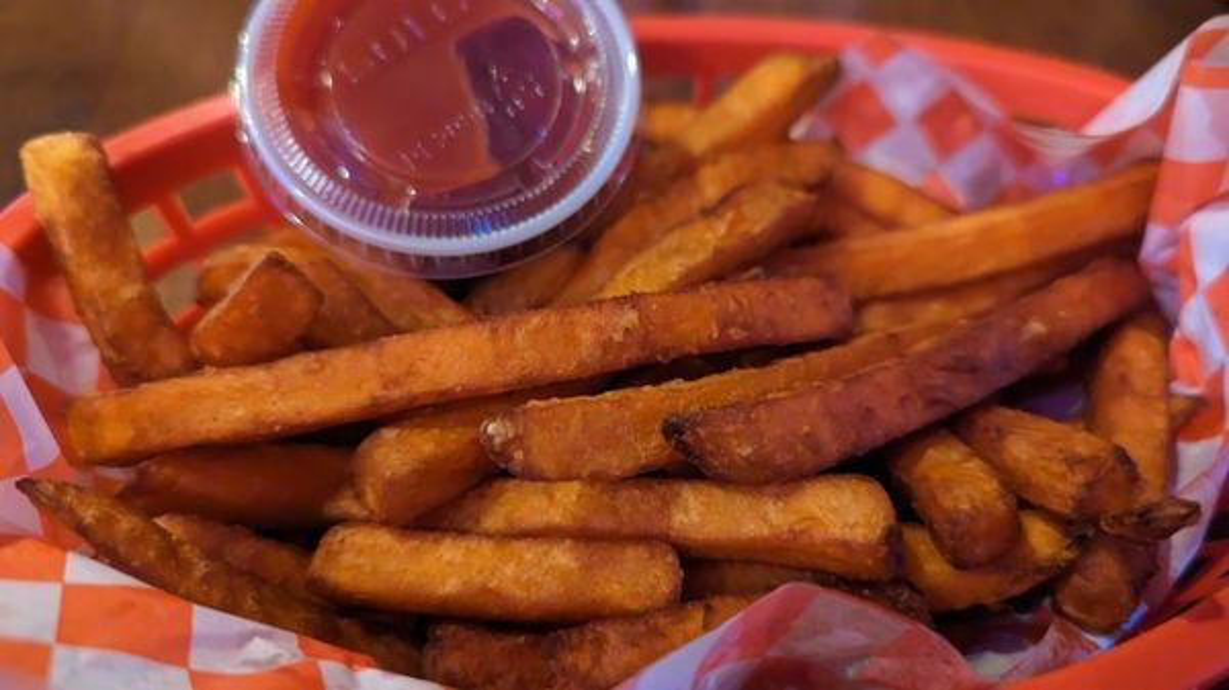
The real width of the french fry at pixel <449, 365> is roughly 0.011 metres.
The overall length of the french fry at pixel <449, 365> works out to 0.122 metres.
